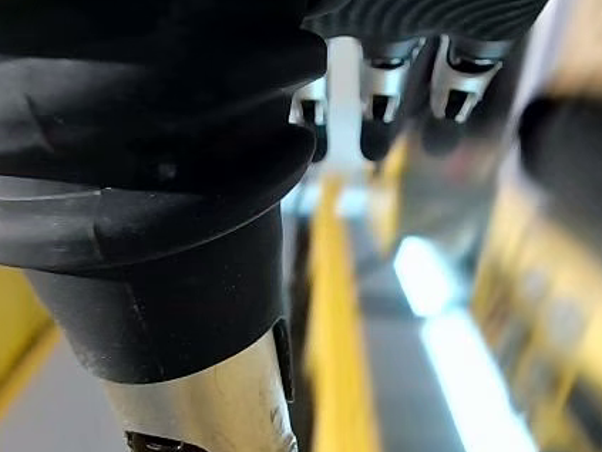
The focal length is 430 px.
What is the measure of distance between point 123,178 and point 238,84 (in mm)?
19

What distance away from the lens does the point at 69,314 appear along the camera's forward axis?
6.9cm

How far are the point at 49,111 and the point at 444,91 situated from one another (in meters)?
0.149

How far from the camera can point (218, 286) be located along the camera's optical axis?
0.228 ft

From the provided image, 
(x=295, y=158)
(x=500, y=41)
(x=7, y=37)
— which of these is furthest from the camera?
(x=500, y=41)

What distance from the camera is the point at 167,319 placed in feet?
0.226

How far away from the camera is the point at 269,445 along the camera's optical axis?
0.094 metres

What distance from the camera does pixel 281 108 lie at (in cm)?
6.7

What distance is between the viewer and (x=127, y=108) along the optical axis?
0.169 ft

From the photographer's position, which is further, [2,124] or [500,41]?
[500,41]

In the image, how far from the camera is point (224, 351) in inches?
3.03

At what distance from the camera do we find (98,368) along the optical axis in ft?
0.248

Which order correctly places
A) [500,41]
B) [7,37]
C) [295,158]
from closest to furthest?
[7,37] < [295,158] < [500,41]

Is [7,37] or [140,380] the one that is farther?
[140,380]

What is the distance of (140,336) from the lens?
7.0 centimetres

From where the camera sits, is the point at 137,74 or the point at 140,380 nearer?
the point at 137,74

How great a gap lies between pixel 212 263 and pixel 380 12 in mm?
75

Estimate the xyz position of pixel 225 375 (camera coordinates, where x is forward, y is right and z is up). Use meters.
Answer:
(0.080, -0.014, -0.027)

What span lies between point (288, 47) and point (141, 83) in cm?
2.3

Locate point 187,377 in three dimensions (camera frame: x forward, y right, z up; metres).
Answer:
(0.077, -0.020, -0.026)

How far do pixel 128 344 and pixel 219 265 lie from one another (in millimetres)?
20

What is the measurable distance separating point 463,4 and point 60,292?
106 mm

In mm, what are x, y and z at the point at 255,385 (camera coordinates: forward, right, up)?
(85, -9, -30)
